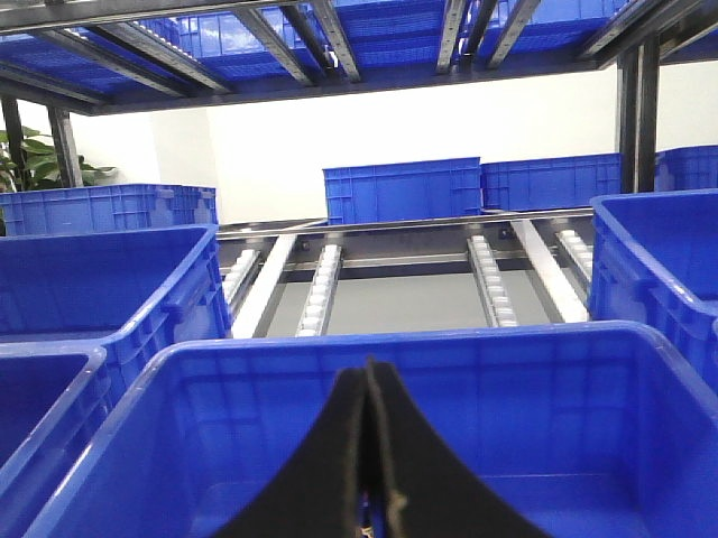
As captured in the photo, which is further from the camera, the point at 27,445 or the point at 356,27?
the point at 356,27

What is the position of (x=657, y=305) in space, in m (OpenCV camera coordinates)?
(0.286, 0.047, 0.538)

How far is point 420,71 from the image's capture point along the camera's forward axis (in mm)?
1825

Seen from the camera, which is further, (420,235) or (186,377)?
(420,235)

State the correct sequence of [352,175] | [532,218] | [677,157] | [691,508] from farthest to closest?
[677,157], [352,175], [532,218], [691,508]

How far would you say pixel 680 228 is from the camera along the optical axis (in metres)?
0.728

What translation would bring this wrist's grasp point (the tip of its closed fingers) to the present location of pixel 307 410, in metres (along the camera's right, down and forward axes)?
(-0.051, 0.108, 0.385)

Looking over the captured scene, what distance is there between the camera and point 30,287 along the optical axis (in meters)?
0.852

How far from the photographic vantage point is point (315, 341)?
47.7 cm

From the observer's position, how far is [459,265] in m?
1.084

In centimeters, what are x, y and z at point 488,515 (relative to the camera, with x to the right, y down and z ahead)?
(1.5, 3.0, 6.5)

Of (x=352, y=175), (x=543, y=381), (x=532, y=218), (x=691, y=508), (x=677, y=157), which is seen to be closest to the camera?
(x=691, y=508)

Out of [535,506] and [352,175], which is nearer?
[535,506]

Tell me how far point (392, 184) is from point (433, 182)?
10.5cm

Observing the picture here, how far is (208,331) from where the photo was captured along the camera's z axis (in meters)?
0.733

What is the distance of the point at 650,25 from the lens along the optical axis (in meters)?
1.389

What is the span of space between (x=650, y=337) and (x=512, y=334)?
10.4cm

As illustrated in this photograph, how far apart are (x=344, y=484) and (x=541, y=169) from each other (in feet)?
5.395

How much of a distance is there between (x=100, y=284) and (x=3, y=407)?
1.087 ft

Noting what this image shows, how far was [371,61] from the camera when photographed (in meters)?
1.748

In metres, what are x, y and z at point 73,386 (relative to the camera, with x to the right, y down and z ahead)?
(-0.236, 0.105, 0.451)

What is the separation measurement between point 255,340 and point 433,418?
175 mm

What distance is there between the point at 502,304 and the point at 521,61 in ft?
3.995

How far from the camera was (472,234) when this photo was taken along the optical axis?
3.560 ft

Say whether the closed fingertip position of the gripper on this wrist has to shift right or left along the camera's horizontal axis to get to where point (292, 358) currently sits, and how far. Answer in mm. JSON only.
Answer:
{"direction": "left", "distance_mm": 63}

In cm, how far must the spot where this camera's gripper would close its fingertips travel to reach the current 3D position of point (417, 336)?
35.5

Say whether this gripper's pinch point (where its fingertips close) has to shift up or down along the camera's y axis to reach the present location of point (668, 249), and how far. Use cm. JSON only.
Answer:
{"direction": "up", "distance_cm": 4.2}
